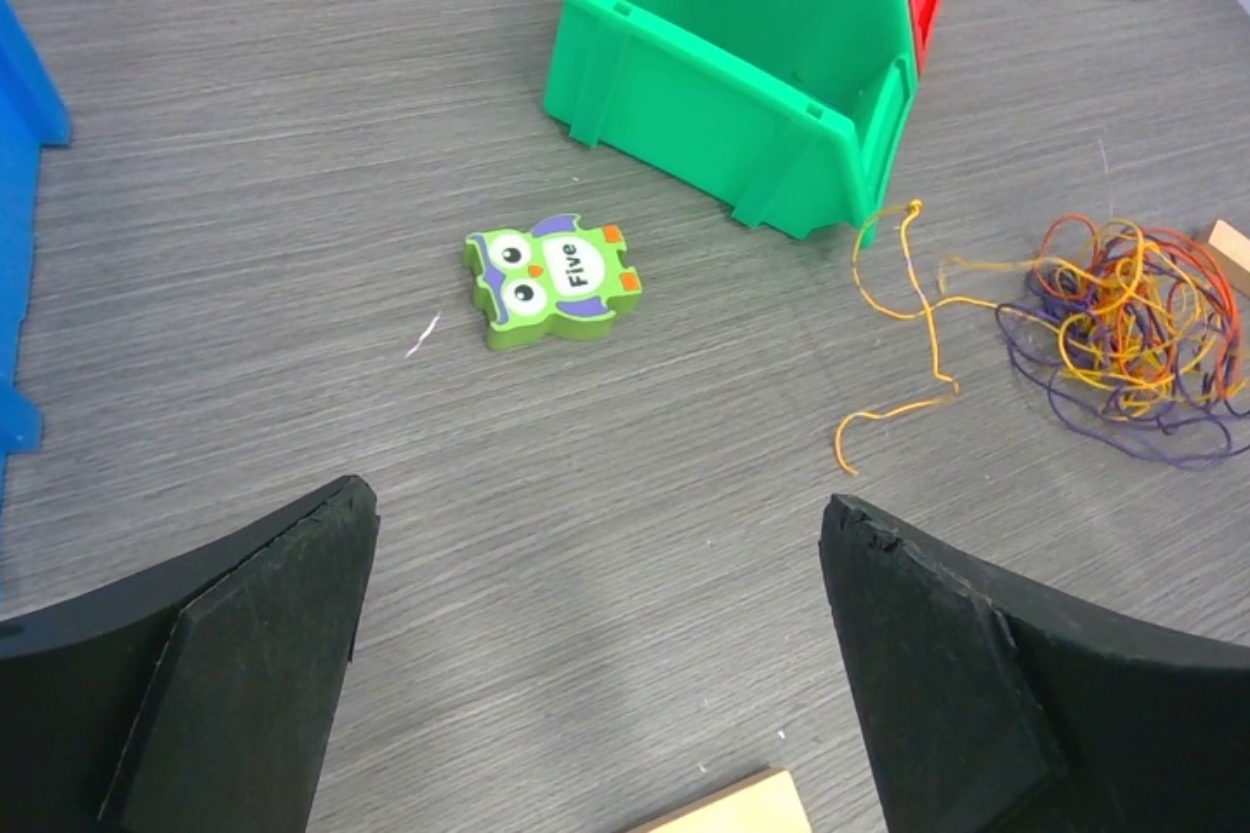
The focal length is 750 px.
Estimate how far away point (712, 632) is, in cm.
29.6
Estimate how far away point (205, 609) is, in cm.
8.6
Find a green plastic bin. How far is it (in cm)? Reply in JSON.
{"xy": [743, 91], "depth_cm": 30.8}
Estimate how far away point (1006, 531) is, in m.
0.34
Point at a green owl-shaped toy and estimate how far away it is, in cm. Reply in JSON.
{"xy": [559, 285], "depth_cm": 31.9}
